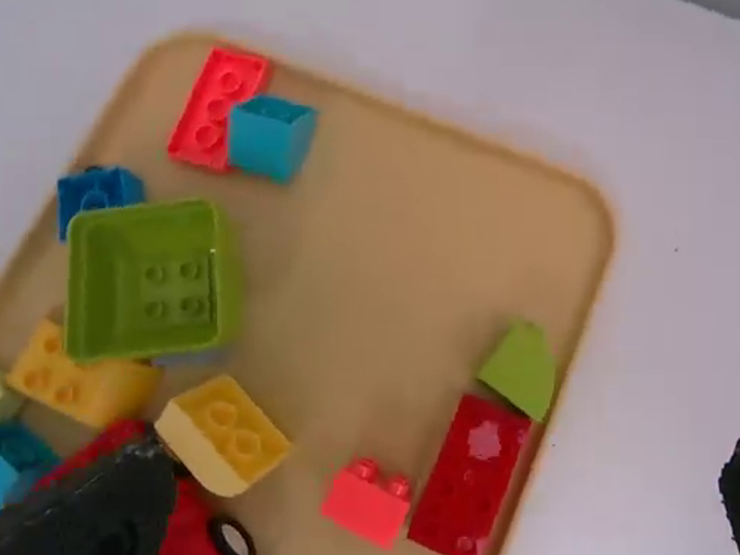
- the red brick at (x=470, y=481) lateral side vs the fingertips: right
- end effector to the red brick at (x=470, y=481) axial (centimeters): 10.6
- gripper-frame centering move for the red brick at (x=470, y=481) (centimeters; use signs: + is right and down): (1.2, 11.7)
